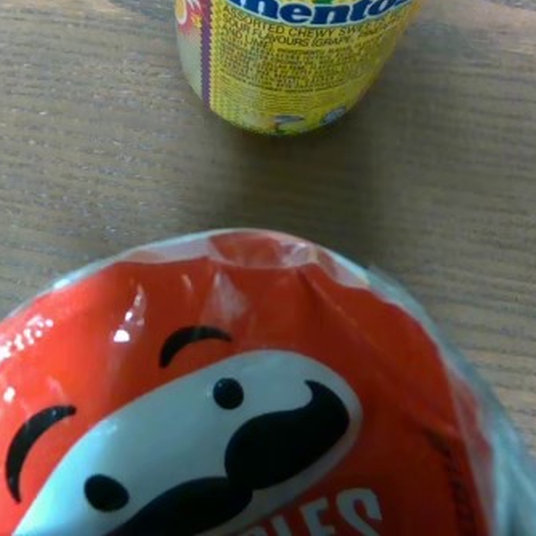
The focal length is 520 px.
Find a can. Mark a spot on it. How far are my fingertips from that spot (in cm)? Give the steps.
Where the fingertips would meet: at (188, 431), depth ≈ 9.5 cm
Can: at (292, 23), depth ≈ 9.5 cm
Ahead = object depth - fingertip depth = 9.5 - 9.5 = 0.0 cm
Right of the fingertips ≈ 1.9 cm
Down from the fingertips ≈ -7.5 cm
Total distance = √(ahead² + right² + down²) = √(0.0² + 1.9² + (-7.5)²) = 7.7 cm
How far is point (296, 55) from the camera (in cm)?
10.4
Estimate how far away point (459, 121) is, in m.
0.15
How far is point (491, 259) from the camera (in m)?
0.14
